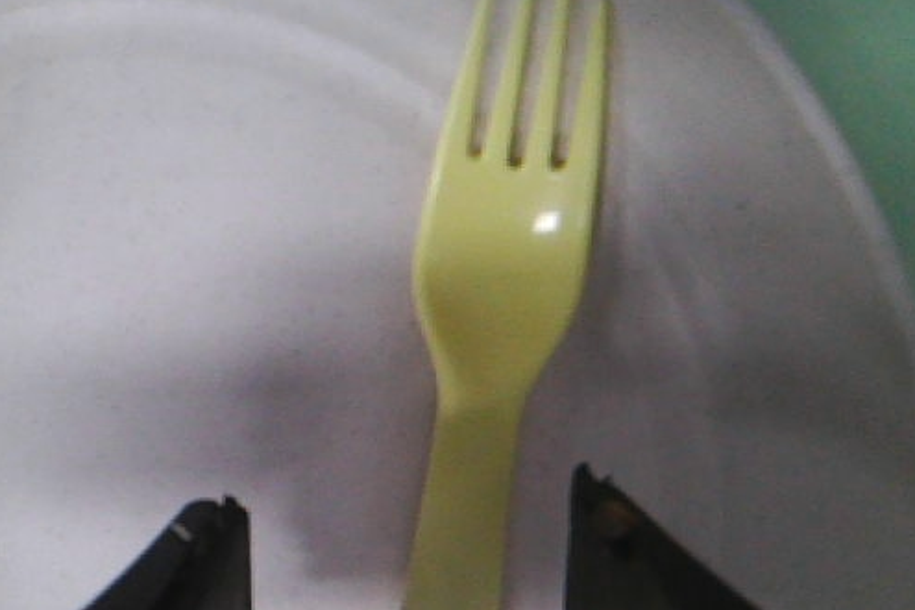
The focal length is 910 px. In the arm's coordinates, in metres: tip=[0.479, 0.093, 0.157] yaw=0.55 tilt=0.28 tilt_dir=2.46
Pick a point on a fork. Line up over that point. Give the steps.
Fork: at (500, 261)
Spot straight below the gripper: (422, 505)
Offset right in the image ≈ 0.013 m
Offset up in the image ≈ 0.038 m
Image right, in the arm's axes = (cos(yaw), sin(yaw)) = (cos(0.55), sin(0.55)) = (0.853, 0.523)
Image up, in the arm's axes = (-sin(yaw), cos(yaw)) = (-0.523, 0.853)
Move = offset right × image right + offset up × image up = 0.013 × (0.853, 0.523) + 0.038 × (-0.523, 0.853) = (-0.009, 0.039) m
Target = tip + move = (0.479, 0.093) + (-0.009, 0.039) = (0.470, 0.132) m
Distance to move = √((-0.009)² + 0.039²) = 0.040 m
Lined up before moving (within 0.02 m)? 0.040 ≥ 0.02, so no
